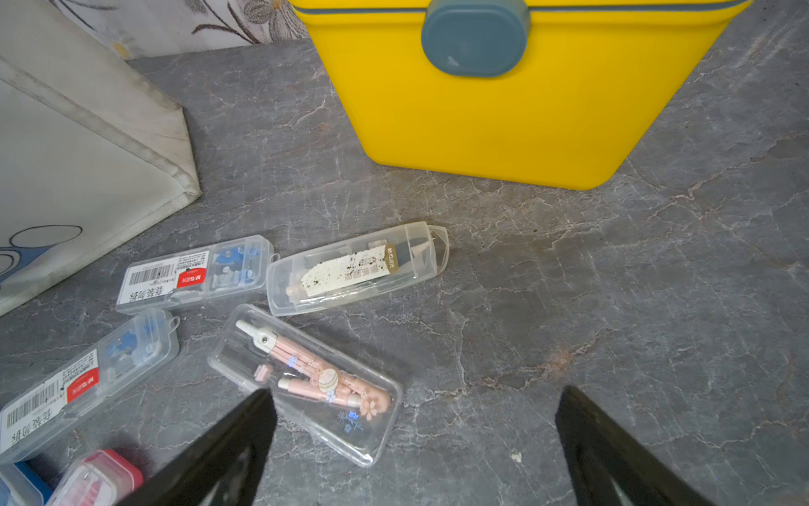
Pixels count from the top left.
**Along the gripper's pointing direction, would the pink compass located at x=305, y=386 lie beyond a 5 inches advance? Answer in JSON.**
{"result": false}

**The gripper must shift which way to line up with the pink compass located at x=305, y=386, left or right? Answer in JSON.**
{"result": "left"}

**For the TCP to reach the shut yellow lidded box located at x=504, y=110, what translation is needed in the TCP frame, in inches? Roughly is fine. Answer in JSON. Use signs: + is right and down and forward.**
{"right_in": 2, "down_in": -3, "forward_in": 5}

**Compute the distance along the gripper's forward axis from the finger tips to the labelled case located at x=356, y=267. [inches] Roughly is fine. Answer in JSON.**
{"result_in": 5}

